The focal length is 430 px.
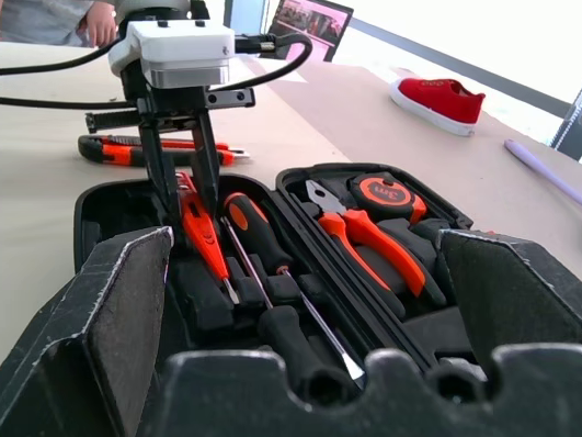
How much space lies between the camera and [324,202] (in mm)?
348

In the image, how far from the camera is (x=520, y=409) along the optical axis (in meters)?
0.045

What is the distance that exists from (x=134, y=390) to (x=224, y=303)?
0.555ft

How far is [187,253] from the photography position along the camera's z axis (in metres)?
0.275

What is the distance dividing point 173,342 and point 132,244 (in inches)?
6.50

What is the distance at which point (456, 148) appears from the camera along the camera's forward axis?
0.602m

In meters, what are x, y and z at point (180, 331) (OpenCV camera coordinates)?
(-0.061, 0.062, 0.235)

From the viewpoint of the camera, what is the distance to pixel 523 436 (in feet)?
0.139

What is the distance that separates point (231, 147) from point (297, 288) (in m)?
0.241

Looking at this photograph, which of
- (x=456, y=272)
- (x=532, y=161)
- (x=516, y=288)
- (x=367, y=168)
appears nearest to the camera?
(x=516, y=288)

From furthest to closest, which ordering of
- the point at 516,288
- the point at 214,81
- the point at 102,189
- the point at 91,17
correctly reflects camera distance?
the point at 91,17
the point at 102,189
the point at 214,81
the point at 516,288

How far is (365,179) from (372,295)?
6.11 inches

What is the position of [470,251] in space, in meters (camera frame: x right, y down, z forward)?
(0.037, 0.007, 0.090)

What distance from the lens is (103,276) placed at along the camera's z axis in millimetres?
67

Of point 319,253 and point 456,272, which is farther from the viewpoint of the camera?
point 319,253

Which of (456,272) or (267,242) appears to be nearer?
(456,272)

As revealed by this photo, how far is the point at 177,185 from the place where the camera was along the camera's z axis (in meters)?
0.281

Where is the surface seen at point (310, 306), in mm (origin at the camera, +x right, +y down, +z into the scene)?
(12, 52, 254)

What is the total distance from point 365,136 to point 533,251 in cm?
51.1

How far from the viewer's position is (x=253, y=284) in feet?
0.831

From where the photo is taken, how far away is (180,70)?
0.721 feet

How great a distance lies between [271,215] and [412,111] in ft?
1.432

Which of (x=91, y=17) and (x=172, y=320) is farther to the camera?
(x=91, y=17)
